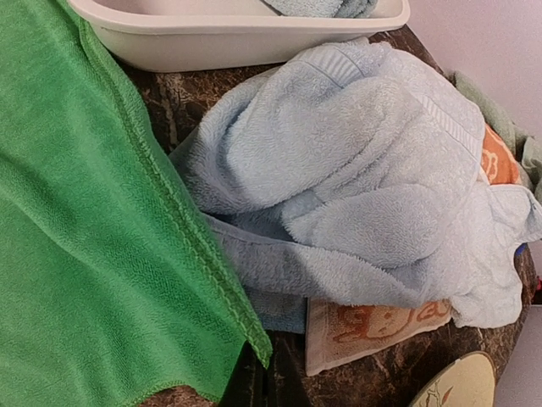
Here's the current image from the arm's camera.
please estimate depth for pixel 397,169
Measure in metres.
0.187 m.
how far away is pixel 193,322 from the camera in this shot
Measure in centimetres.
15.2 cm.
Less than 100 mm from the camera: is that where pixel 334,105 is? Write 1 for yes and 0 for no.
0
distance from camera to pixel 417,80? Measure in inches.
8.3 in.
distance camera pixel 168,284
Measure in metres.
0.153 m.
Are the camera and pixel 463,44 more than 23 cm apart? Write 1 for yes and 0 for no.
1
